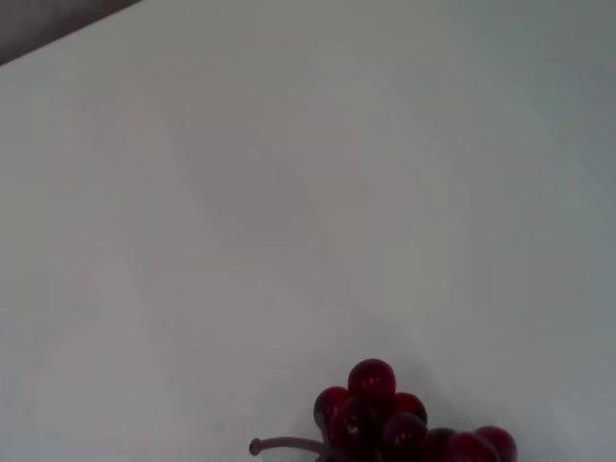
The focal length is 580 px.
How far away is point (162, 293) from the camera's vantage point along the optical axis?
0.999 ft

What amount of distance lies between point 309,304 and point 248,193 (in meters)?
0.07

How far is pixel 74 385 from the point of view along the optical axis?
29.2cm

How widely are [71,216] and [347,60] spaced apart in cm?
18.2

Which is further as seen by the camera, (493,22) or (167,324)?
(493,22)

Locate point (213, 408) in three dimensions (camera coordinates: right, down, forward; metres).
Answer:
(-0.041, 0.082, 0.277)

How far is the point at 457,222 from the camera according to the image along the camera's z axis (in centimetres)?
29.5

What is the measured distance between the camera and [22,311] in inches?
12.29

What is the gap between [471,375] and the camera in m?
0.27

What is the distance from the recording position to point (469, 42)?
338 millimetres

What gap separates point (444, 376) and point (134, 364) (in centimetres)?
14.9

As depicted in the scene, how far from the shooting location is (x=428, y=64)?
337 mm

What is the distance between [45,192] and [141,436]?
152mm

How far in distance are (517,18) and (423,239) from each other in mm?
148

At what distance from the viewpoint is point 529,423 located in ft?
0.83

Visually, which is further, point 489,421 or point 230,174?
point 230,174

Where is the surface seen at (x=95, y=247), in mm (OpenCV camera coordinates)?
(-112, 8, 321)

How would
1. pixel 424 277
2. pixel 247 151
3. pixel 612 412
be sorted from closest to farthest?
pixel 612 412 → pixel 424 277 → pixel 247 151

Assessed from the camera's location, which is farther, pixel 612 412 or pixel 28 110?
pixel 28 110

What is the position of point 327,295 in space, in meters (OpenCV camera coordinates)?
(0.013, 0.031, 0.290)

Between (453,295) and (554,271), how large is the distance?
0.05 m

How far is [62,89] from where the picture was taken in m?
0.37

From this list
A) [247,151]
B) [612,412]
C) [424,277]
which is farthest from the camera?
[247,151]
